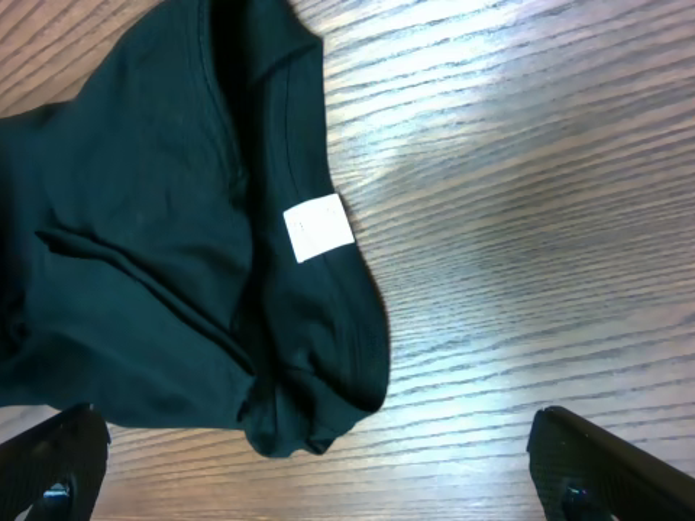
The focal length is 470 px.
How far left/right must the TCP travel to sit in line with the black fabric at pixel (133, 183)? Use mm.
left 93 mm
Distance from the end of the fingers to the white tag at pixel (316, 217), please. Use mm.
roughly 146 mm
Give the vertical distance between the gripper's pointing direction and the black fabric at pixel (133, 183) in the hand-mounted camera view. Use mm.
up 8 mm
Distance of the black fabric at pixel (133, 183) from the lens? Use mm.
roughly 235 mm
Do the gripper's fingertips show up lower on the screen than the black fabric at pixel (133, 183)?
yes
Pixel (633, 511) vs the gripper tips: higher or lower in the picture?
lower
